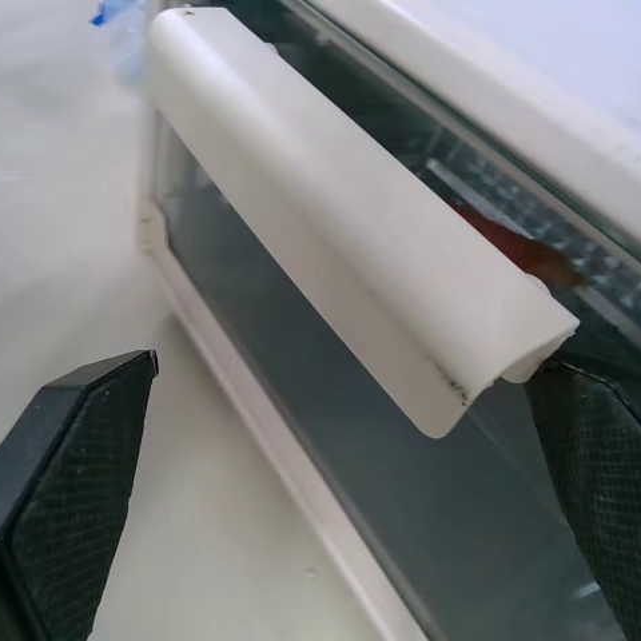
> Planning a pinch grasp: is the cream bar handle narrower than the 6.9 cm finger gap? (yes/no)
Yes.
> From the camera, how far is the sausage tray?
Around 9.1 cm.
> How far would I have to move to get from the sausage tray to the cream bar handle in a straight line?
Around 5.1 cm.
